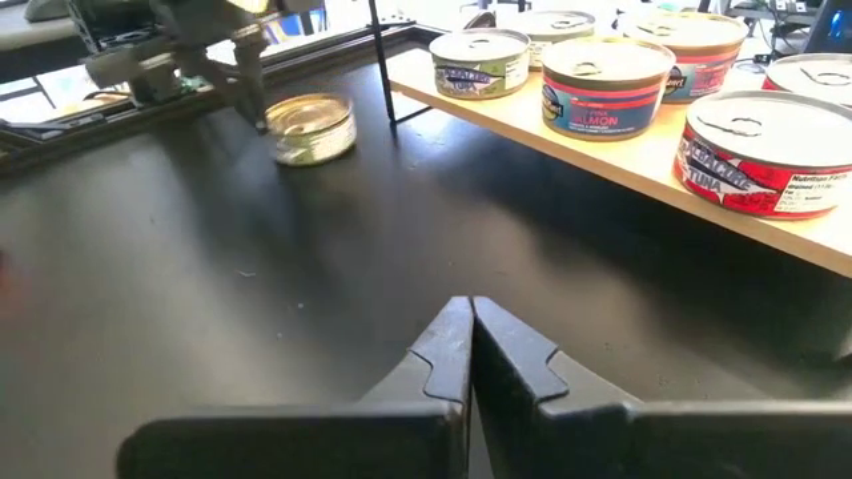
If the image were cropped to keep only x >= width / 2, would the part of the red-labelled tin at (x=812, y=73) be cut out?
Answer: no
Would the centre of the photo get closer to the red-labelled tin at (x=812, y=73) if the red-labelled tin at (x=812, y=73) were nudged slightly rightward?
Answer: no
